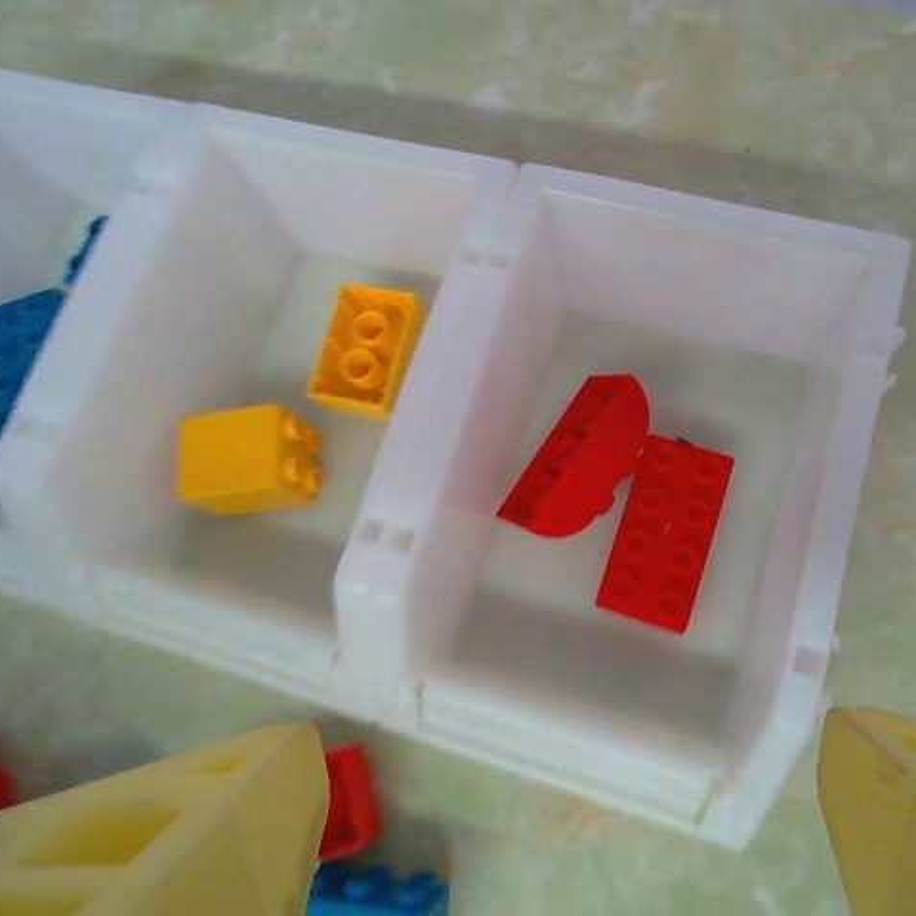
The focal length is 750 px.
After a horizontal flip of this photo, the yellow brick at [374, 323] would be on which side of the gripper: right or left? Format: JSON
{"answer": "right"}
Seen from the wrist camera, if the yellow brick at [374, 323] were carried over to a box held by the gripper, which way would the yellow brick at [374, 323] move, right or left? Format: JSON
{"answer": "right"}
